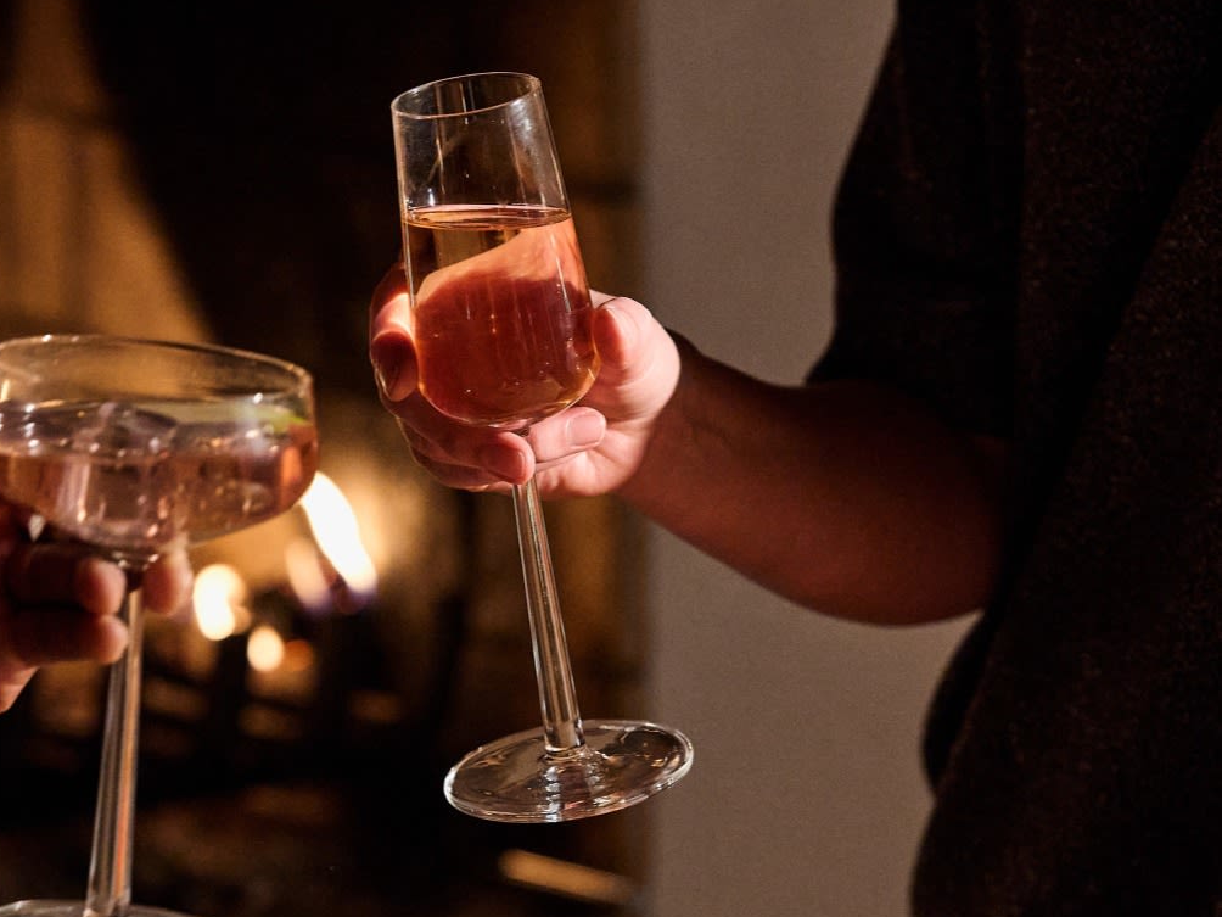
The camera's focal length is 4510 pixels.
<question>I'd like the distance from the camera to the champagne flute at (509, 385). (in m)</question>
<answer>approximately 1.47 meters</answer>
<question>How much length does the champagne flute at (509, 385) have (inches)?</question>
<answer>approximately 10 inches</answer>
